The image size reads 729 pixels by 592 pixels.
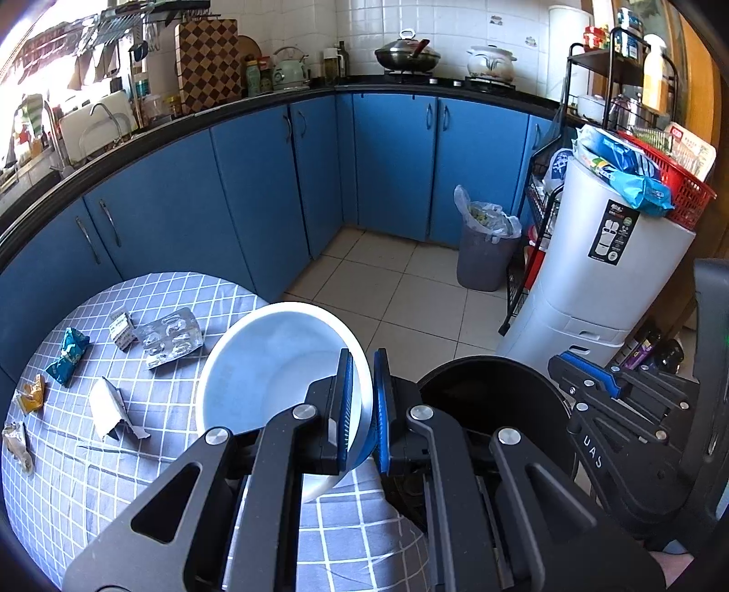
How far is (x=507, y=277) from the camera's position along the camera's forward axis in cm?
104.5

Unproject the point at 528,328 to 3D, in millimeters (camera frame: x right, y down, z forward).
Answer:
(451, 96, 668)

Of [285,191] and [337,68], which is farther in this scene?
[337,68]

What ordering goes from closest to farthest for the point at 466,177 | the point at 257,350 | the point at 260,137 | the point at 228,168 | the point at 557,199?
the point at 257,350 → the point at 557,199 → the point at 228,168 → the point at 260,137 → the point at 466,177

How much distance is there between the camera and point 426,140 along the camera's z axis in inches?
40.54

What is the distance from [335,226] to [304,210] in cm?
32.1

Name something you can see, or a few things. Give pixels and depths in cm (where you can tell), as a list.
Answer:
- blue wrapper (68, 355)
- round checked table (136, 460)
- bowl (273, 364): 13.4 cm
- orange wrapper (32, 394)
- small carton (121, 328)
- silver blister pack (170, 337): 22.8 cm

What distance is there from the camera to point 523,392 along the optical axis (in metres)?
0.30

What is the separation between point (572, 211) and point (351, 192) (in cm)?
107.5

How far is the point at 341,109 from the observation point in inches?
41.87

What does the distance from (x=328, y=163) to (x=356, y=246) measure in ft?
1.45

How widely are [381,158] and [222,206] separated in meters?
0.76

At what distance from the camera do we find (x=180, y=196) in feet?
1.79

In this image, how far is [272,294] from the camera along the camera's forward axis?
41.28 inches

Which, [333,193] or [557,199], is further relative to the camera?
[333,193]

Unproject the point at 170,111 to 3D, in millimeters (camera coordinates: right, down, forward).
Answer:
(-752, -705, 725)

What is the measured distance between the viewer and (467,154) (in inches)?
39.64

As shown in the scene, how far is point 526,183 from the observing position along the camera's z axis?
90.6 centimetres
